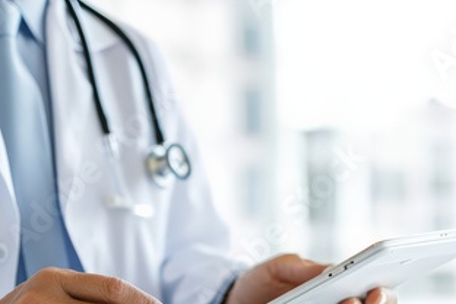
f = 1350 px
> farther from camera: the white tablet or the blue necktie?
blue necktie
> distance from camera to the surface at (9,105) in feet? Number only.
4.0
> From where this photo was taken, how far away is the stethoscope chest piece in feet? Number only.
4.3
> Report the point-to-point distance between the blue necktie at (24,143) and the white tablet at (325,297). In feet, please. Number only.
1.2
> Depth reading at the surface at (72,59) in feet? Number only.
4.3
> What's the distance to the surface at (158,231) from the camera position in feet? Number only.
4.4
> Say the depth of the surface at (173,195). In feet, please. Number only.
4.5
